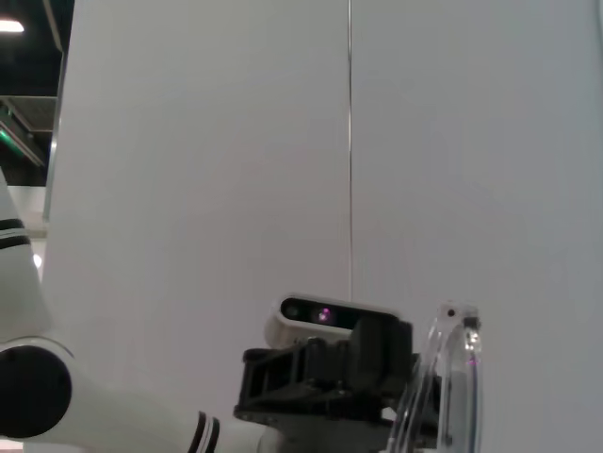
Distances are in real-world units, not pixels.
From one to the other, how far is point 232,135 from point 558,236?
1.521 ft

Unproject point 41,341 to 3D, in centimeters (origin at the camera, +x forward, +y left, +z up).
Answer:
(37.6, 17.4, -7.4)

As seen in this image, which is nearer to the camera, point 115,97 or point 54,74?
point 115,97

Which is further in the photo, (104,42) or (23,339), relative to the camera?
(104,42)

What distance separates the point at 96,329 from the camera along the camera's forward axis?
2.383 ft

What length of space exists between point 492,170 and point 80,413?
0.617 meters

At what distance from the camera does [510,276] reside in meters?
0.759

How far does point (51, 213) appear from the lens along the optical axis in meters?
0.763

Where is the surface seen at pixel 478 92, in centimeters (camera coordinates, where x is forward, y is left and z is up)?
(81.6, -24.2, 19.2)

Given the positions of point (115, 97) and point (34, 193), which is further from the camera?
point (34, 193)

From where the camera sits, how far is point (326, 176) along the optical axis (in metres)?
0.785

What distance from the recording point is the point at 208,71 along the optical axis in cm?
81.6

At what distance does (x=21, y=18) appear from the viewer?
3.279 meters

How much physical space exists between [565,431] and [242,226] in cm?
48.1

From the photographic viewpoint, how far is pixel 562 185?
31.05 inches

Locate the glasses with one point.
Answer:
(455,373)

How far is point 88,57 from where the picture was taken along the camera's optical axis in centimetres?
82.0

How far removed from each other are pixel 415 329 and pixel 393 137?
0.874 feet
